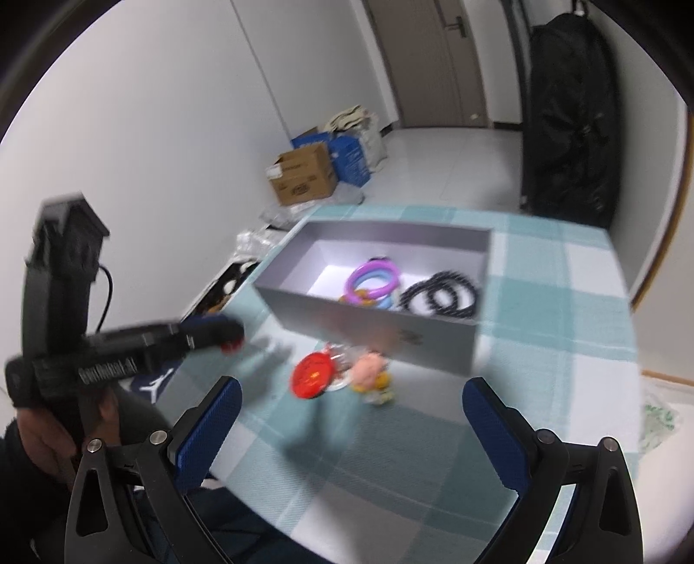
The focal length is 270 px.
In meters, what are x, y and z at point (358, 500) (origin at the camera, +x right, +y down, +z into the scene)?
(0.003, 0.129, 0.138)

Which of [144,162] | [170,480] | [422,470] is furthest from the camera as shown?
[144,162]

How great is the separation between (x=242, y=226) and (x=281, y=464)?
116.1cm

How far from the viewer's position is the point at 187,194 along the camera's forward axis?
0.856m

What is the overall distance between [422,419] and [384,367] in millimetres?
52

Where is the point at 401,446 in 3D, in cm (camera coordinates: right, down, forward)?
(3.2, 9.7, 15.7)

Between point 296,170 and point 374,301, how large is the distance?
104.1cm

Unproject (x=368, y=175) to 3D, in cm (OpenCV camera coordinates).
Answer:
(8.7, -73.1, 144.3)

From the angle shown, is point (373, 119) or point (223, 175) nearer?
point (223, 175)

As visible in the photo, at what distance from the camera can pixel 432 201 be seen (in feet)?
3.740

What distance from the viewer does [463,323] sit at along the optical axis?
0.138 metres

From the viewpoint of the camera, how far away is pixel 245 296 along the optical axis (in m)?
0.312

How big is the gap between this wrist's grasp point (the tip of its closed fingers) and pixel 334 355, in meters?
0.074

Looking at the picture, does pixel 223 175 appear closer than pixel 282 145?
Yes

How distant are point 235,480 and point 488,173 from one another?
1.593m

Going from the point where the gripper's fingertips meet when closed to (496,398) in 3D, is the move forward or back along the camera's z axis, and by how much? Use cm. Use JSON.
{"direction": "back", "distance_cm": 4.7}

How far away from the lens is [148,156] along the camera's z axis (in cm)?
65.9

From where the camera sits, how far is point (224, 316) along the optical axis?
17.4 cm

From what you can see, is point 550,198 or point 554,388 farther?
point 550,198

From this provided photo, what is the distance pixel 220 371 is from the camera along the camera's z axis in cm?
24.4

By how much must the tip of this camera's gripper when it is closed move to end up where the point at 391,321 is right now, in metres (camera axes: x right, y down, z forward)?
(0.022, -0.024, 0.036)

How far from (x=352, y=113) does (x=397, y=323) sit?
1.485 m

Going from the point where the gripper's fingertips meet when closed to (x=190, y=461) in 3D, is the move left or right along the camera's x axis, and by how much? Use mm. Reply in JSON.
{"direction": "left", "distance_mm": 50}

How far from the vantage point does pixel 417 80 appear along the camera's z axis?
1725 mm

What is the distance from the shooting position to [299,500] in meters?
0.145

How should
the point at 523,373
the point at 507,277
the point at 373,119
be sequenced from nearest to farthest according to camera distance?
the point at 523,373
the point at 507,277
the point at 373,119

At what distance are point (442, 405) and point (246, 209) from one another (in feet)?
3.964
